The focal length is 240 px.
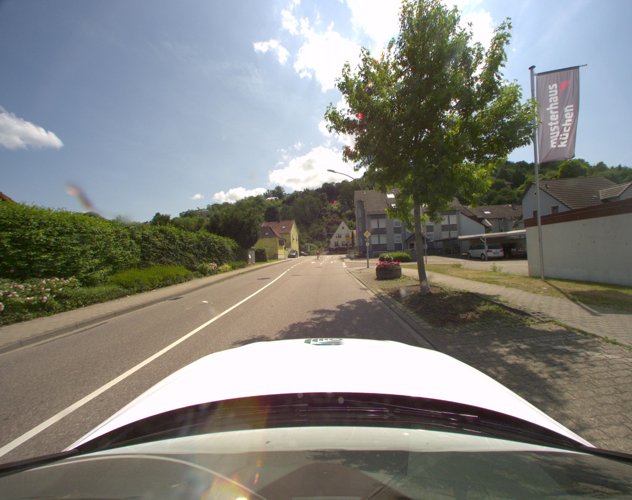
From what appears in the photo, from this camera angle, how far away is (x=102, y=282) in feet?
30.6

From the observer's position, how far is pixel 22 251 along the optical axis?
6.54 metres

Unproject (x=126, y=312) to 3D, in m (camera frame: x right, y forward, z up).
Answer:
(-5.65, 6.90, -1.84)

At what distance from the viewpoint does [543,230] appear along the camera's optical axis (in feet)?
28.8

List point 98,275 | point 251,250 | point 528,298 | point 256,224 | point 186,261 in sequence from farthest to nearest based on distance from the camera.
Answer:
point 251,250 > point 256,224 > point 186,261 > point 98,275 > point 528,298

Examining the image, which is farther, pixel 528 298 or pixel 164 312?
pixel 164 312

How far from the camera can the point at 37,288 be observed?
21.1 ft

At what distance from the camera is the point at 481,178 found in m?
7.29

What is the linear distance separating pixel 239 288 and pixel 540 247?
11.3 meters

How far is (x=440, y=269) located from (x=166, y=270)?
14.4 metres

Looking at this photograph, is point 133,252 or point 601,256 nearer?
point 601,256

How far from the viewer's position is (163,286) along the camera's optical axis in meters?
11.1

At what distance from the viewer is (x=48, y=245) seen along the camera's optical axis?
7.35 metres

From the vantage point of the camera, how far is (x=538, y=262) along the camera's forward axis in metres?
8.86

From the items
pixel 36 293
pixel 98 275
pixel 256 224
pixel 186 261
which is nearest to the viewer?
pixel 36 293

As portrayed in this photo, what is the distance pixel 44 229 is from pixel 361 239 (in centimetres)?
4034

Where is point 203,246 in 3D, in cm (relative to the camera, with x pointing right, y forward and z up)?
(-851, 1725, 17)

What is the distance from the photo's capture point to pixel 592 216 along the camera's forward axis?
718 centimetres

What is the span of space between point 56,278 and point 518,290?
44.1 feet

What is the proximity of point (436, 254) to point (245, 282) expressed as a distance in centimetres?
3253

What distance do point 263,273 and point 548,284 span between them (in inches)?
636

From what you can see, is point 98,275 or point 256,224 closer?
point 98,275

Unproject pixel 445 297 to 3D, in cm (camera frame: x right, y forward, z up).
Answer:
(331, 625, -127)
